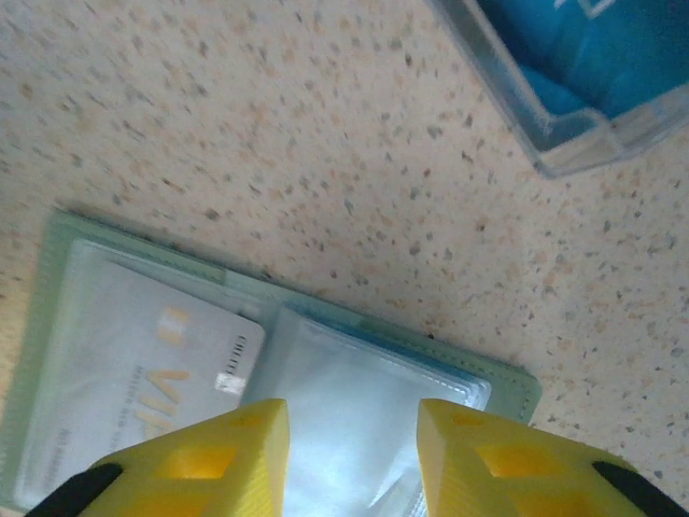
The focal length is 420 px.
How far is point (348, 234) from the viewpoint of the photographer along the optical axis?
5.02 inches

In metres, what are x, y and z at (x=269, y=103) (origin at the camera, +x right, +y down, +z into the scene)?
(-0.022, -0.047, 0.124)

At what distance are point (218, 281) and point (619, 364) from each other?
0.414 feet

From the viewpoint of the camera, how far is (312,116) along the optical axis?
12.3 cm

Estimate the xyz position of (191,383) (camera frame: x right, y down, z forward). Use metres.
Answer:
(-0.048, 0.037, 0.129)

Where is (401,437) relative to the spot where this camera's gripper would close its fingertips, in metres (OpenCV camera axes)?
(0.015, 0.016, 0.030)

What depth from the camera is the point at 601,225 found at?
0.399ft

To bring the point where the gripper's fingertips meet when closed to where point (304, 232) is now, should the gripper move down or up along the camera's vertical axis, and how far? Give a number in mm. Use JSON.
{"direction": "up", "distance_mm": 44}

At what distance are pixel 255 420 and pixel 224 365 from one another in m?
0.05

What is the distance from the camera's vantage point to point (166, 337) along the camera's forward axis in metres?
0.13

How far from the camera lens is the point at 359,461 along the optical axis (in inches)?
4.87

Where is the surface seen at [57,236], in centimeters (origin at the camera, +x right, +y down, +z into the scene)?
(-9.3, -0.9, 13.4)

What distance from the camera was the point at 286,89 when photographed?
12.3 centimetres

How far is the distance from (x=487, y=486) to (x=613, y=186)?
0.10 m

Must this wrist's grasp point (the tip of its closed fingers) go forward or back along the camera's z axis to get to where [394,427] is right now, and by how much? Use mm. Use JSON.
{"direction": "forward", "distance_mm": 29}

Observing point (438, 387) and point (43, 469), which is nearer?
point (438, 387)

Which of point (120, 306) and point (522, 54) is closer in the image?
point (522, 54)

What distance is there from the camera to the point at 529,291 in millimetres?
126

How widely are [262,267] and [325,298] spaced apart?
22 millimetres

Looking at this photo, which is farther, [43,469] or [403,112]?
[43,469]

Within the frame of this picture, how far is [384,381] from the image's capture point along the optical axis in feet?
0.39

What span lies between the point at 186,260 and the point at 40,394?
72 mm

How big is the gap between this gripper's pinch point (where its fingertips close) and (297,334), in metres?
0.04

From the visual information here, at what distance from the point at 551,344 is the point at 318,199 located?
0.08 metres

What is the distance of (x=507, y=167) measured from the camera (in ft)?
0.40
